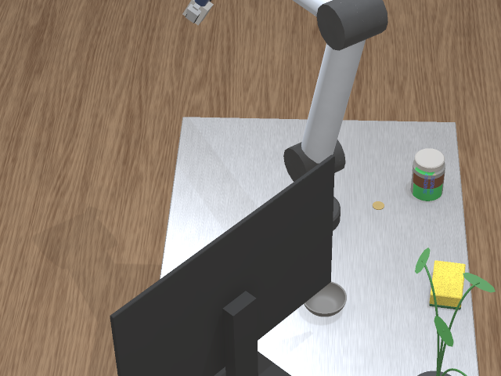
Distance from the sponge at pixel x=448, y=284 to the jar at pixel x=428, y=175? Approximately 0.27m.
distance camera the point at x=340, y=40 Approximately 2.29m.
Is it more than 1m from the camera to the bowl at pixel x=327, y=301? Yes.
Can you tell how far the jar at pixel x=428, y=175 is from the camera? Approximately 2.75m.
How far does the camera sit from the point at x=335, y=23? Approximately 2.28m.
